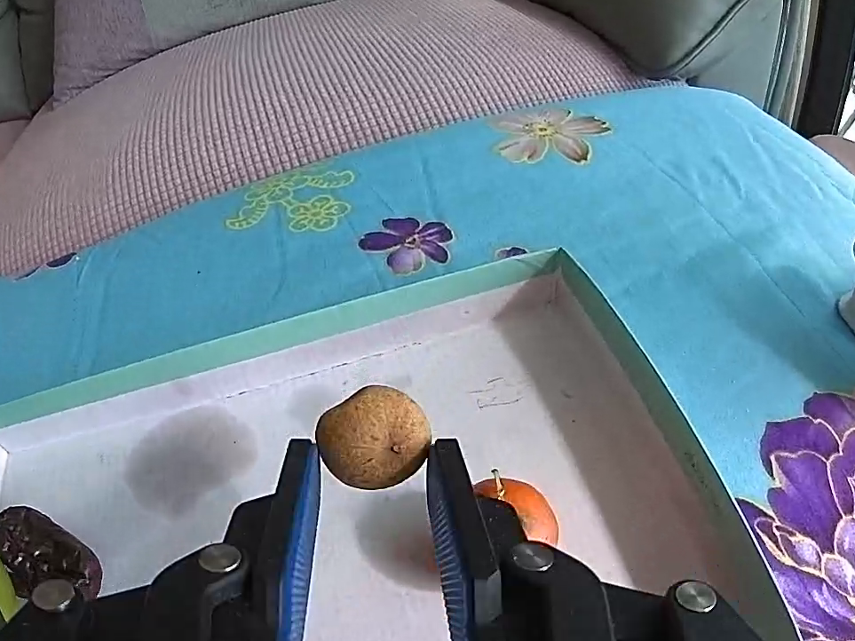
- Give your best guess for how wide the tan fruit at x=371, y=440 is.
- 2.6 cm
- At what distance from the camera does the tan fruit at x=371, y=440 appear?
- 11.9 cm
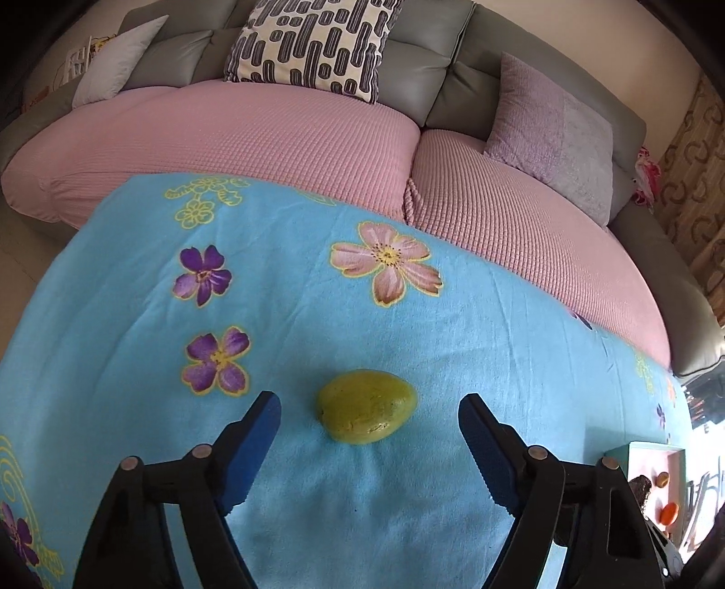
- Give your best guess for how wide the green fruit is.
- 4.4 cm
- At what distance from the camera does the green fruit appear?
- 12.4 cm
